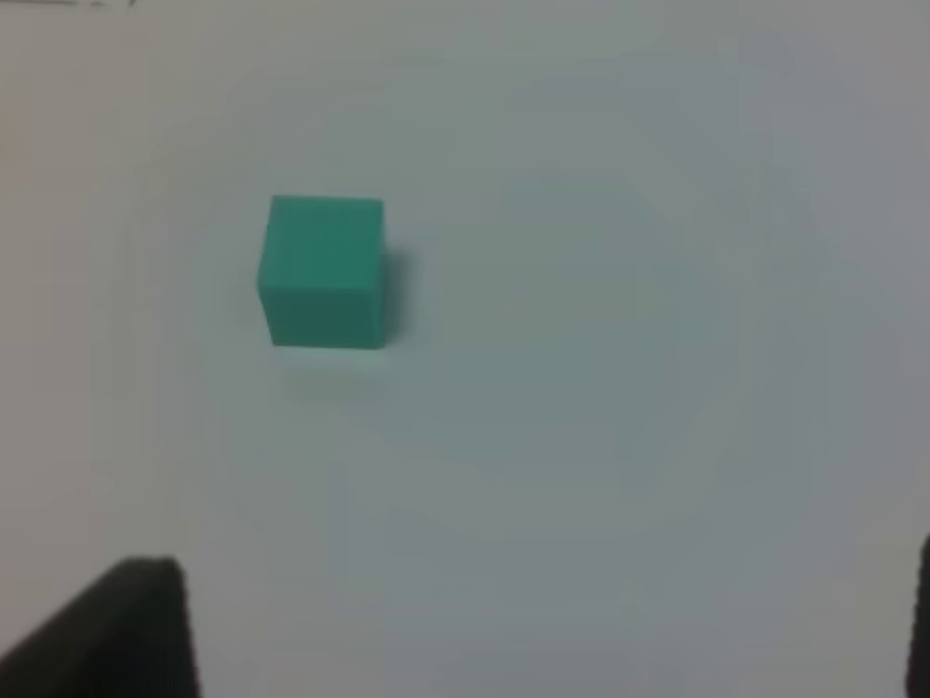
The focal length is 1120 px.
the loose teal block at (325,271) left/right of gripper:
Left.
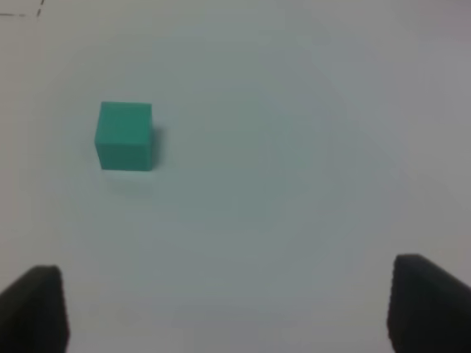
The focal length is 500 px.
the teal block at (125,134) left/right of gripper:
Left.
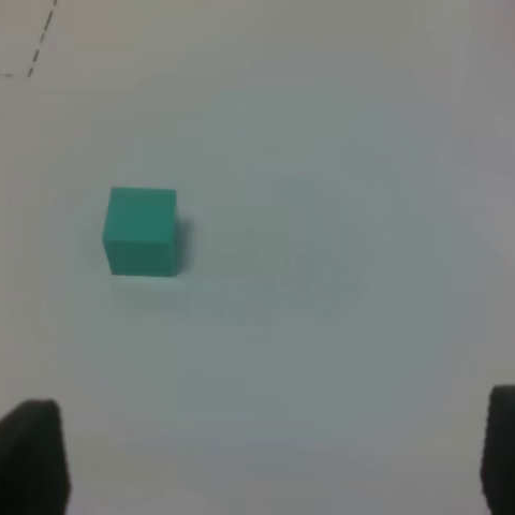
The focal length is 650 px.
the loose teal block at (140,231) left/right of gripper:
Left.
